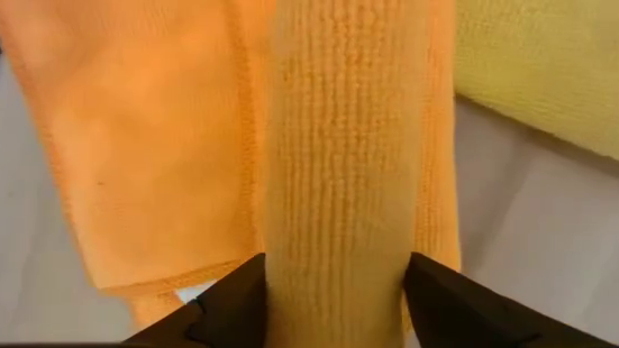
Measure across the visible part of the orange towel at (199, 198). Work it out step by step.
Real span ≈ 13.1 cm
Opposite edges: (62, 198), (454, 198)
Span in pixels = 454 − 62 = 392 px
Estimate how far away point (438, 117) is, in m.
0.10
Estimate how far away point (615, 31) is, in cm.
10.1
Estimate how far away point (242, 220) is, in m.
0.13
